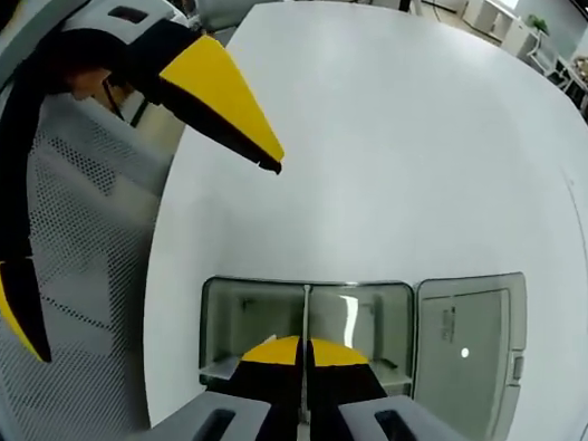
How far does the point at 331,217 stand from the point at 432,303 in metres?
0.10

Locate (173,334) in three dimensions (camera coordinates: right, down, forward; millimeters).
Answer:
(-97, 88, 154)

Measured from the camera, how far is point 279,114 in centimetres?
22.4

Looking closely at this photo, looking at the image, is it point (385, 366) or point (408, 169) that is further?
point (408, 169)

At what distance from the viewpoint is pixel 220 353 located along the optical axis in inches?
5.07

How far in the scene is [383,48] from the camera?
0.28 metres

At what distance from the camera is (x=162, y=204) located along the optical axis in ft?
0.64

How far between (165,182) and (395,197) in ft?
0.73

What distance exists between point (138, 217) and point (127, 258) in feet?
0.14

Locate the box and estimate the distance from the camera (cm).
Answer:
(250,312), 15.7 cm

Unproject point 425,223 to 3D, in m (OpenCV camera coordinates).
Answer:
(0.107, 0.002, 0.172)

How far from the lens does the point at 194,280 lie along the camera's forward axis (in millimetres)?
169

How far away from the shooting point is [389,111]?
22.0 centimetres

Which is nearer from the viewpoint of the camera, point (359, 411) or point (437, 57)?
point (359, 411)

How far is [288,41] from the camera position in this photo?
0.950 feet

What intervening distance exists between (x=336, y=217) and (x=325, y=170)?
0.143 feet

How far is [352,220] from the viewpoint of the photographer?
0.583ft

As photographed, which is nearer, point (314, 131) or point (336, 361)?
point (336, 361)

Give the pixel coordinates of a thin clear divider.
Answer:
(305, 312)
